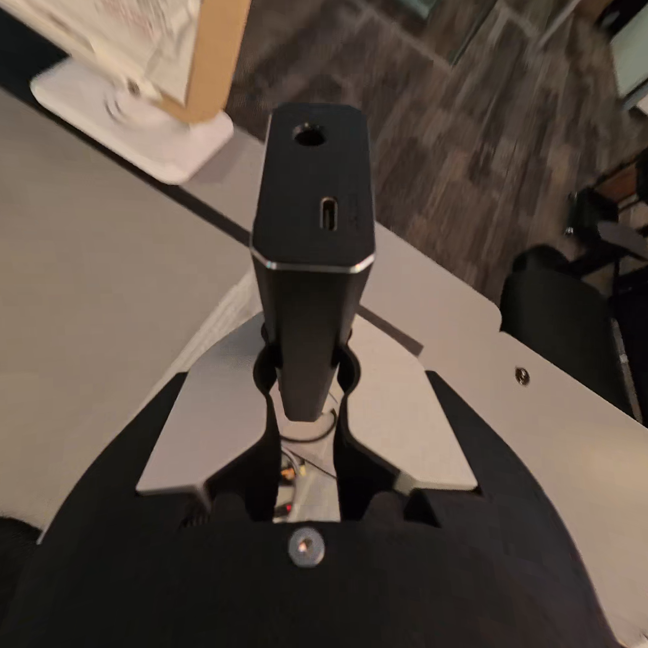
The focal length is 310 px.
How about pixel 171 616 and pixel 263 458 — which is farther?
pixel 263 458

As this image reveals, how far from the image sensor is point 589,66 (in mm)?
2935

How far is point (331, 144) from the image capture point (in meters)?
0.069

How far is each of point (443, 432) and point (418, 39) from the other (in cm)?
290.9

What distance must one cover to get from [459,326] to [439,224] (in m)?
1.279

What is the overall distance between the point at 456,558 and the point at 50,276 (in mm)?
455

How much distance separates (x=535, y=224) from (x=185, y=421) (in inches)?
91.46

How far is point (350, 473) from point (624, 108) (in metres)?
4.256

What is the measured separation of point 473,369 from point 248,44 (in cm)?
197.9

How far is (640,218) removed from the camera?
7.651ft

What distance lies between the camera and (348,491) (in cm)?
35.8

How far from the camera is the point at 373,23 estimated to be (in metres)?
2.050

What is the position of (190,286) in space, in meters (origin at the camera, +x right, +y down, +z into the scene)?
(-0.173, -0.048, 0.394)

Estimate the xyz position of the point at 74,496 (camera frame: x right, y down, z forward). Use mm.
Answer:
(-50, 35, 58)

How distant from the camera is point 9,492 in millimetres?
274

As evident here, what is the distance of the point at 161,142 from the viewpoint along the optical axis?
0.441 m

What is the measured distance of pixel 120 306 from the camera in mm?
358

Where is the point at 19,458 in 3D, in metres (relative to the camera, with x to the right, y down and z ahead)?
(-0.297, 0.132, 0.284)

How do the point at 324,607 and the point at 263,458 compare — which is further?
the point at 263,458

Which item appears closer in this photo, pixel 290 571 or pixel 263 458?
pixel 290 571

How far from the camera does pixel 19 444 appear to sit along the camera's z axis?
0.944 ft
